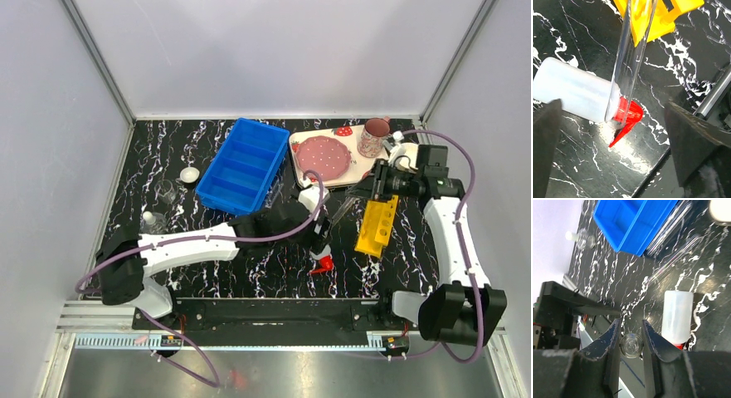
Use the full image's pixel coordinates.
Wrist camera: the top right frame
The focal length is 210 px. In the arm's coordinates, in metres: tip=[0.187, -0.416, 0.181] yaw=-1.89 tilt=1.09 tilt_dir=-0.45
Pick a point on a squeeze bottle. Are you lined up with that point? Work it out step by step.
Squeeze bottle: at (574, 90)
Going straight down, the gripper lands at: (591, 114)
Error right in the image ~ -0.023 m
Error up in the image ~ 0.029 m
Image right, in the arm's axes = (cos(yaw), sin(yaw)) = (cos(-1.89), sin(-1.89)) = (-0.314, -0.949)
Image up, in the arm's axes = (-sin(yaw), cos(yaw)) = (0.949, -0.314)
Move = error right * image right + error up * image up = -0.023 * (-0.314, -0.949) + 0.029 * (0.949, -0.314) = (0.035, 0.013) m
Target = tip + move = (0.187, -0.416) + (0.035, 0.013) = (0.222, -0.403) m
Distance to move = sqrt(0.035**2 + 0.013**2) = 0.037 m
Lined up (within 0.02 m)? 0.037 >= 0.02, so no
